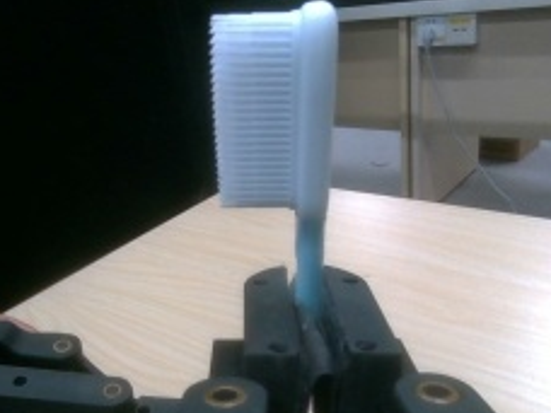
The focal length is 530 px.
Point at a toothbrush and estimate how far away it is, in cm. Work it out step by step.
Pixel: (274, 47)
Opposite edges: (218, 161), (329, 161)
Apparent size = 329 - 218 = 111 px
Physical size: about 1.8 cm
Depth = focal length * physical size / apparent size = 530 * 1.8 / 111 = 8.6 cm
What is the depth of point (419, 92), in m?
1.60
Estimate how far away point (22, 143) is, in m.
1.12
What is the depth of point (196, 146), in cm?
151.1
